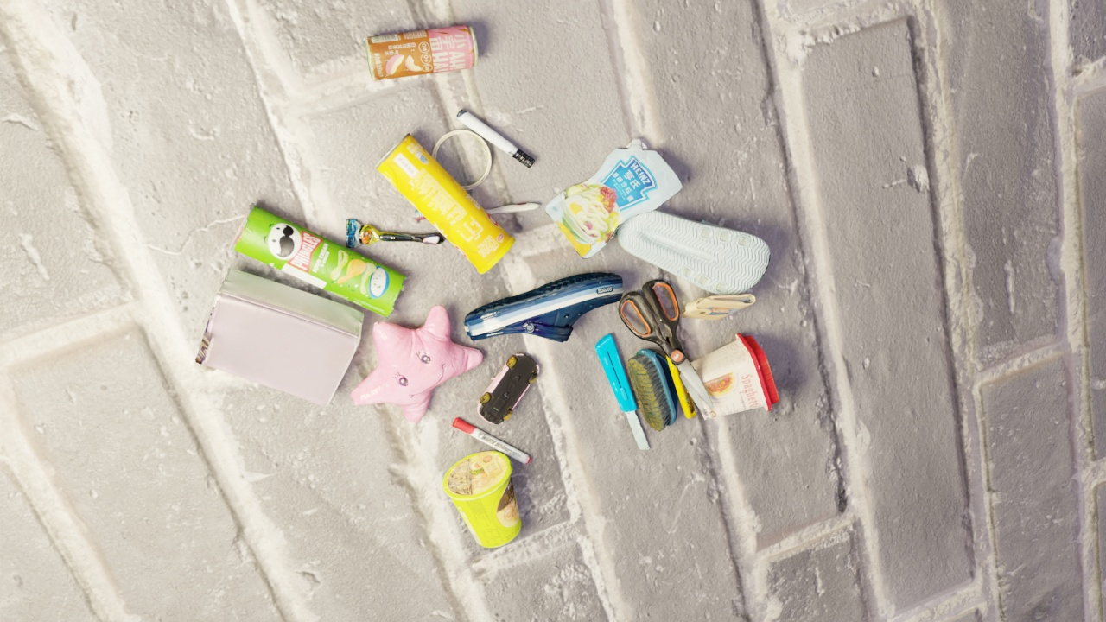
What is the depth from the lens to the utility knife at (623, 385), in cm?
131.5
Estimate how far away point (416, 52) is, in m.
1.05
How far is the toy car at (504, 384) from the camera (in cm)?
125.2
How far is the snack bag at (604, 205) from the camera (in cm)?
119.8
